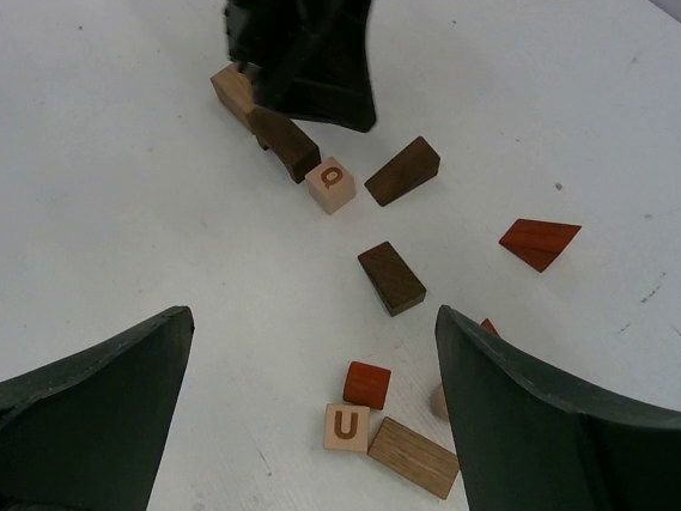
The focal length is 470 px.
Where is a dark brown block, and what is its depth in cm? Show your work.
Location: (417, 164)
Endpoints: (376, 200), (434, 150)
Apparent span = sqrt((434 - 376)^2 + (200 - 150)^2) = 77 px
Actual span: about 6.4 cm
Depth = focal length * actual span / apparent span = 470 * 6.4 / 77 = 39.1 cm
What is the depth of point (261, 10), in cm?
22.5
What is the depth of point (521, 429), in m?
0.085
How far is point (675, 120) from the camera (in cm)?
41.5
